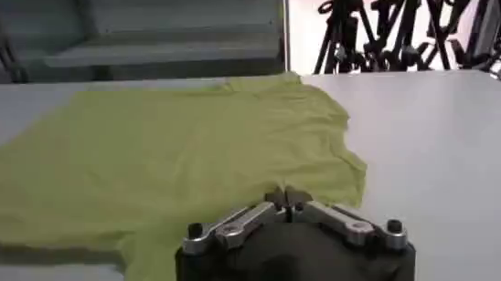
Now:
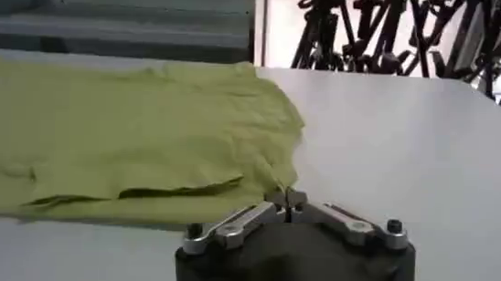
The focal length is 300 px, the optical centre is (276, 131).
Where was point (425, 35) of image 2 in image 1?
[442, 25]
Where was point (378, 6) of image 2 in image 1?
[394, 5]
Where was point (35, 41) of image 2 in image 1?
[88, 68]
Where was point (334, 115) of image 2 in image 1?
[370, 110]
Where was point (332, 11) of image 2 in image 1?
[352, 14]
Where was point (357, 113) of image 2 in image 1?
[389, 107]
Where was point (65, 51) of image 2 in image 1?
[112, 74]
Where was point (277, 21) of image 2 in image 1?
[299, 27]
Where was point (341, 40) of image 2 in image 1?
[362, 40]
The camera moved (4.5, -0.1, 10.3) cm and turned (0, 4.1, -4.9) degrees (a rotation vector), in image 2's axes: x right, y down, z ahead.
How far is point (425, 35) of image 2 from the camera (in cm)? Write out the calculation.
In image 1: (442, 25)
Lens distortion: small
Corrected for the turn = (442, 25) rotated by (0, -4.1, 4.9) degrees = (423, 42)
Disparity in y = 42 - 35 = 7 px, too small to triangulate
Depth: about 130.7 cm
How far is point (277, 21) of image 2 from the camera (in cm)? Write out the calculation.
In image 1: (299, 27)
Lens distortion: small
Corrected for the turn = (299, 27) rotated by (0, -4.1, 4.9) degrees = (286, 29)
Disparity in x = 286 - 277 = 9 px, too small to triangulate
Depth: about 129.8 cm
